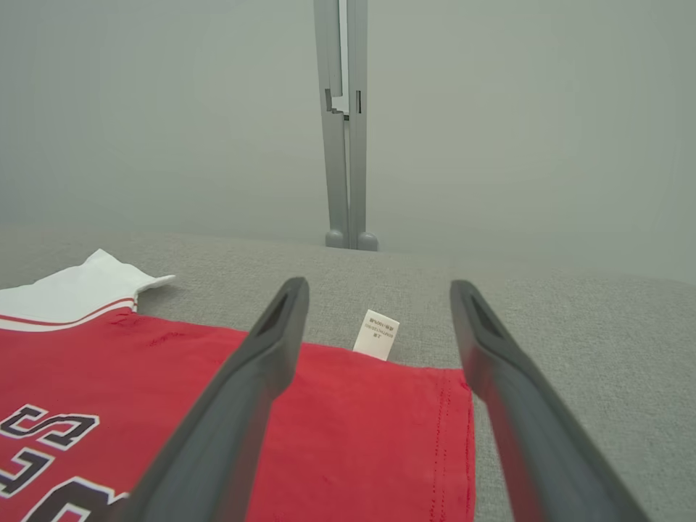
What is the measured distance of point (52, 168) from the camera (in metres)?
0.823

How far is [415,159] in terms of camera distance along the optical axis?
2.045ft

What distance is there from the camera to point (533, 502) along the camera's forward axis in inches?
2.20

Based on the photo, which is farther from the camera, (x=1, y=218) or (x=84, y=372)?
(x=1, y=218)

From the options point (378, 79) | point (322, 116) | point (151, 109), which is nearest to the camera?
point (378, 79)

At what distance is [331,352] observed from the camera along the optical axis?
0.265m

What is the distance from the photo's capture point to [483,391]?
80 mm

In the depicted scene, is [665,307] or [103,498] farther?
[665,307]

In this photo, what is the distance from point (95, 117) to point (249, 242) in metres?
0.553

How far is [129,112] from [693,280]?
3.655 feet

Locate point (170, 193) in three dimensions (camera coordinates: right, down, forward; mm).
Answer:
(-379, -145, 782)

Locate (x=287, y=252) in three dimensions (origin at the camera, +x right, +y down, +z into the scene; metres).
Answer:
(-0.068, -0.009, 0.414)

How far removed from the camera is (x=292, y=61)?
589mm

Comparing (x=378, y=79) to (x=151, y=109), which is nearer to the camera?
(x=378, y=79)

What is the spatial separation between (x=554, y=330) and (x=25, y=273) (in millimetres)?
527

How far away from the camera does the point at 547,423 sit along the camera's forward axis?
0.207ft

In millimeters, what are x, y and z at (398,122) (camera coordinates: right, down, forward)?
(86, -233, 599)

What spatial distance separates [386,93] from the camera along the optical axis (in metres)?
0.581

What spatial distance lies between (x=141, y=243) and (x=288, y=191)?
1.062 feet

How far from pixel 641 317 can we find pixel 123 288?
47.9 centimetres

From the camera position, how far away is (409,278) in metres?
0.365

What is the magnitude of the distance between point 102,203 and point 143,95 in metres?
0.301

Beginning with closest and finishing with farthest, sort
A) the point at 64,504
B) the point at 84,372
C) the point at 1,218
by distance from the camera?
the point at 64,504, the point at 84,372, the point at 1,218
